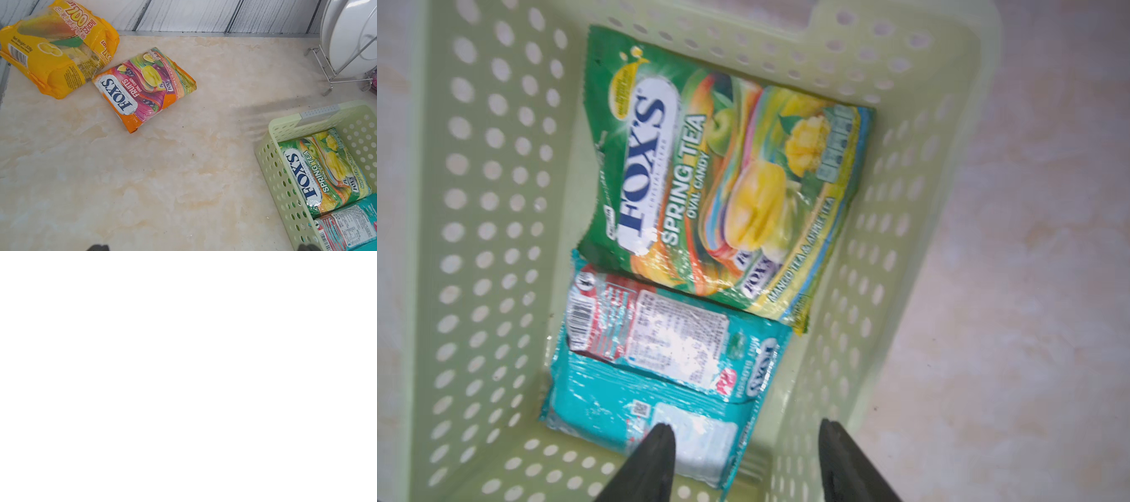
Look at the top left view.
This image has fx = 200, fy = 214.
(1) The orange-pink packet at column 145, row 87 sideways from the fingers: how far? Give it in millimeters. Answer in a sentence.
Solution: The TCP must translate sideways to align with the orange-pink packet at column 145, row 87, by 97 millimeters left.
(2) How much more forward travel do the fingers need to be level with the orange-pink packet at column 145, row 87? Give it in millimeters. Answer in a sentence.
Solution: Along the tool axis, the orange-pink packet at column 145, row 87 sits beyond the tool tip by 314 millimeters.
